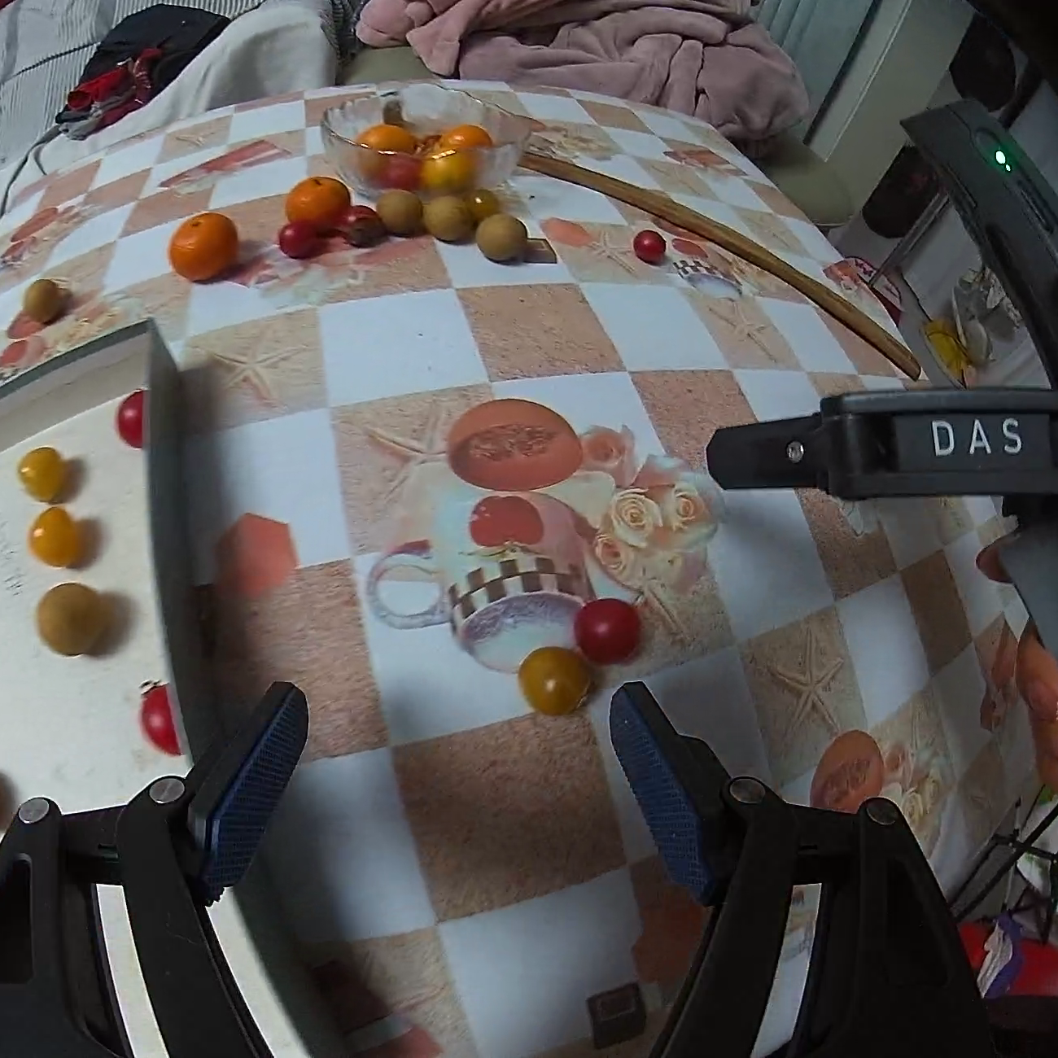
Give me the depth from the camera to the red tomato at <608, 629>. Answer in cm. It's about 15.2 centimeters away.
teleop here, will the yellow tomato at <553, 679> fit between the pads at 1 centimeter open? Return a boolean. false
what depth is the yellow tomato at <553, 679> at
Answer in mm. It's roughly 144 millimeters from the lens.
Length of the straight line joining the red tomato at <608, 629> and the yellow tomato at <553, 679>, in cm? Straight line: 2.5 centimeters.
